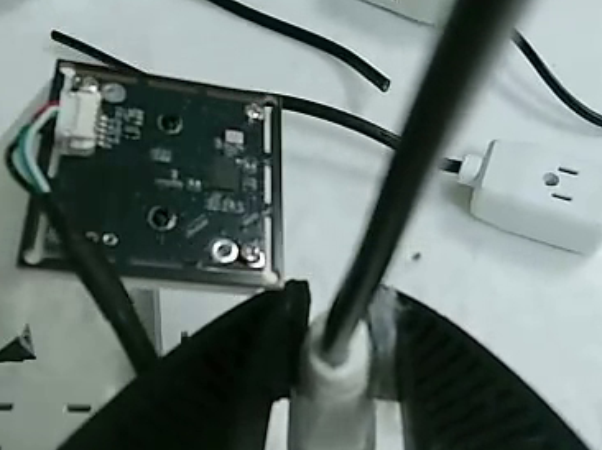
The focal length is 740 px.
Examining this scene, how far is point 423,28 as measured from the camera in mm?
324

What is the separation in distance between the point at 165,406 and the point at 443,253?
7.03 inches

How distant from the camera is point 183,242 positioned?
0.523 ft

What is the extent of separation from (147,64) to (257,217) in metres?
0.175

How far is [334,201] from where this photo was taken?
279 mm

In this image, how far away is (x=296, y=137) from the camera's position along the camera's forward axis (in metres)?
0.295

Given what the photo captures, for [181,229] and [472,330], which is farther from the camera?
[472,330]

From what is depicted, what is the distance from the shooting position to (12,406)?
0.242m

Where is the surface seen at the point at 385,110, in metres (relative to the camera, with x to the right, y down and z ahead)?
(0.034, -0.046, 0.300)

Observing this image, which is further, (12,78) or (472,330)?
(12,78)

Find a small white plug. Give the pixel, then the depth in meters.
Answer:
(328,416), 0.124 meters

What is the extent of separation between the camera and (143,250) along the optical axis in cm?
15.7

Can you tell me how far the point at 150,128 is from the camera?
167mm

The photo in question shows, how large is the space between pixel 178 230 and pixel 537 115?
7.44 inches

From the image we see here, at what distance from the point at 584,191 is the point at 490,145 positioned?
37mm

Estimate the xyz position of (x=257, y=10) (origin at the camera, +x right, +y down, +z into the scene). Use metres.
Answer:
(-0.020, -0.096, 0.332)

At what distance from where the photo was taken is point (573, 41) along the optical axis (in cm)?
31.9
